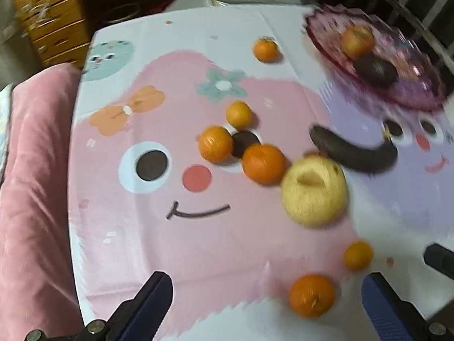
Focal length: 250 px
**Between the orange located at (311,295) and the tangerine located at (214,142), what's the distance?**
About 181 millimetres.

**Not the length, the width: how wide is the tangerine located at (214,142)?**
About 38 millimetres.

